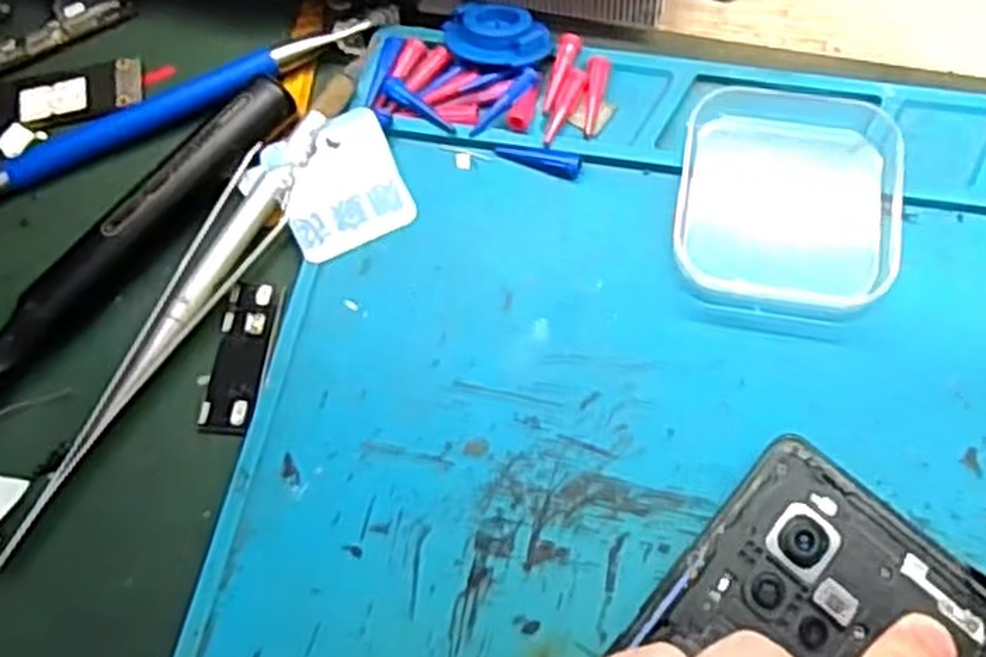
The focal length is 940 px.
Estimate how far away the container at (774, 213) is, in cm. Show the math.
Edges: (675, 203), (903, 203)
Physical span ≈ 6.8 cm
Span in the image = 903 − 675 = 228 px
Depth = focal length × physical span ÷ span in the image = 940 × 6.8 ÷ 228 = 28.0 cm
